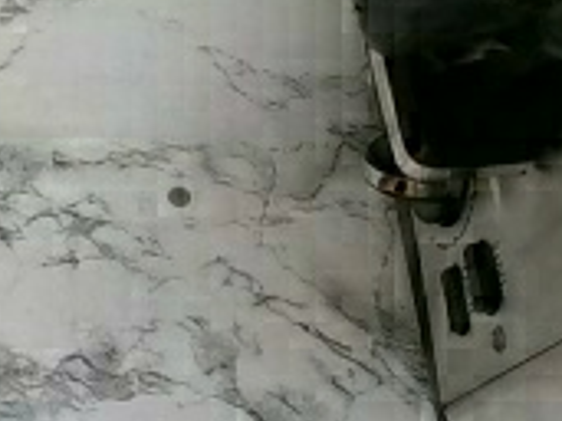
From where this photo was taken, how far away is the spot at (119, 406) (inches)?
10 inches
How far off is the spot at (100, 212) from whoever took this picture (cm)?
27 centimeters
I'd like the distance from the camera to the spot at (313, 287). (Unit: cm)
27 centimeters
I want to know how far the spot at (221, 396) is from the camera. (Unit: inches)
10 inches
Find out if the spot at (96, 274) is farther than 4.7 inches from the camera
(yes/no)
Yes
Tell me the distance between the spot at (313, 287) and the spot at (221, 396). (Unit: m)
0.04 meters
